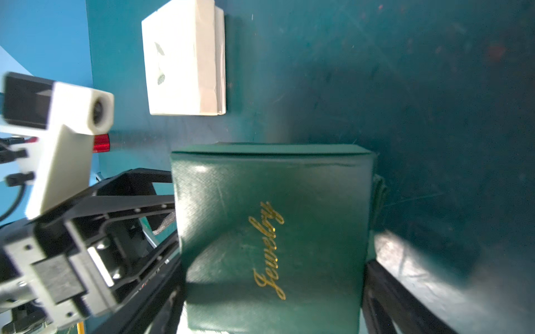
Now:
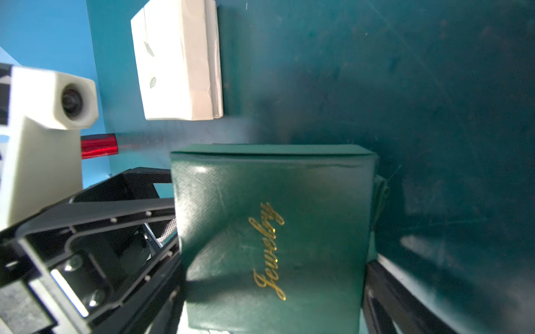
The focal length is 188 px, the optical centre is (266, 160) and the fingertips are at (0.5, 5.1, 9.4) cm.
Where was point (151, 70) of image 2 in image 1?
[160, 68]
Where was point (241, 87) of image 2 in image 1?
[244, 87]
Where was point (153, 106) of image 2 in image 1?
[159, 102]
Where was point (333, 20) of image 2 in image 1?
[326, 34]
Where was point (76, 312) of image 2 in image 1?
[103, 283]
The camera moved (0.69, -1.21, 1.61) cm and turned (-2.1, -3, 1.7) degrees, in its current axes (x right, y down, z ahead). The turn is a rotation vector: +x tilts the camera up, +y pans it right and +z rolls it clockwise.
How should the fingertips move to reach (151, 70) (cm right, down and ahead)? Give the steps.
In image 1: (160, 68)
Lens distortion: small
Corrected for the turn = (160, 68) rotated by (2.1, 3, -1.7) degrees = (168, 65)
Disparity in x = 168 - 151 = 17 px
Pixels from centre = 168 - 266 = -98 px
Depth = (focal length × move right - pixels from centre × move ahead) / disparity = (188 × 0.69 - (-98) × 1.61) / 17 = (129.72 - (-157.78)) / 17 = 287.5 / 17 = 16.9 cm
Right of the camera ≈ -10.4 cm
Down from the camera ≈ -7.6 cm
From the fingertips = (right, down, depth) - fingertips = (-10.4, -7.6, 16.9) - (0.5, 5.1, 9.4) = (-10.9, -12.7, 7.5) cm
Would the fingertips close on that exact spot? no
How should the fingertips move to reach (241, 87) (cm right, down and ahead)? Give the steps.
In image 1: (244, 87)
Lens distortion: small
Corrected for the turn = (244, 87) rotated by (2.1, 3, -1.7) degrees = (251, 80)
Disparity in x = 251 - 241 = 10 px
Pixels from centre = 251 - 266 = -15 px
Depth = (focal length × move right - pixels from centre × move ahead) / disparity = (188 × 0.69 - (-15) × 1.61) / 10 = (129.72 - (-24.15)) / 10 = 153.87 / 10 = 15.4 cm
Right of the camera ≈ -2.1 cm
Down from the camera ≈ -5.6 cm
From the fingertips = (right, down, depth) - fingertips = (-2.1, -5.6, 15.4) - (0.5, 5.1, 9.4) = (-2.6, -10.7, 6.0) cm
Would the fingertips close on that exact spot? no
